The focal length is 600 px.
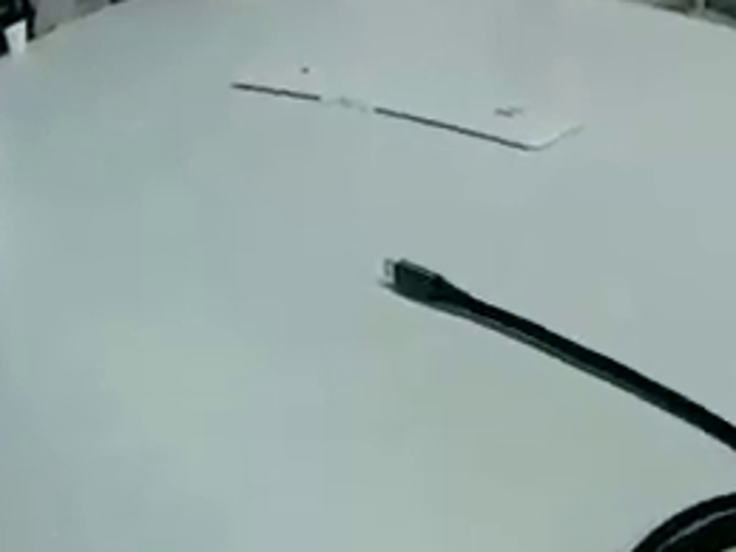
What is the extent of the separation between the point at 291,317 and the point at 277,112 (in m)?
0.241

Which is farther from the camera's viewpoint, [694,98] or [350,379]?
[694,98]

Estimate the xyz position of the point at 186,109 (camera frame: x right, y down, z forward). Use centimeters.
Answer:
(-15.8, -14.1, 47.3)

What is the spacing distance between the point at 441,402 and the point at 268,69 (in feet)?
1.423

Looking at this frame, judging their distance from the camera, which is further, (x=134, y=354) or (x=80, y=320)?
(x=80, y=320)

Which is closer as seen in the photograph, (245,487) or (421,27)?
(245,487)

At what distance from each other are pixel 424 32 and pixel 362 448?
20.40 inches

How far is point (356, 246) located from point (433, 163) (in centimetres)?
8.6

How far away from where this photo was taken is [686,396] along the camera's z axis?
0.168m

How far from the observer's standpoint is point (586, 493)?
0.477 ft

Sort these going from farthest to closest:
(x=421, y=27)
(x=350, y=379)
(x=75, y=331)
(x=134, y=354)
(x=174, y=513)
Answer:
(x=421, y=27)
(x=75, y=331)
(x=134, y=354)
(x=350, y=379)
(x=174, y=513)

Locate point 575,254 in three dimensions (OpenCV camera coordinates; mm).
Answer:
(84, -10, 238)

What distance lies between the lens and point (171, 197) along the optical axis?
1.092 feet

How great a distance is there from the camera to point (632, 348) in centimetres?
18.9

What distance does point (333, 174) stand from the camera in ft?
1.052

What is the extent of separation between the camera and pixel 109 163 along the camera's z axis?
40.7cm

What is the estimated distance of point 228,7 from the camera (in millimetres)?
975

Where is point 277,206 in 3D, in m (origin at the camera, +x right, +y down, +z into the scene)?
(-0.047, -0.036, 0.300)

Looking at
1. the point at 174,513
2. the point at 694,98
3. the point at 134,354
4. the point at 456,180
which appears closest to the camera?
the point at 174,513

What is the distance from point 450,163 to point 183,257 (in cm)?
14.3

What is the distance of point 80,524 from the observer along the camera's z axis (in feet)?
0.539

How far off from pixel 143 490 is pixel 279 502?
4.8 cm

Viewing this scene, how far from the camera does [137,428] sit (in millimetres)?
192
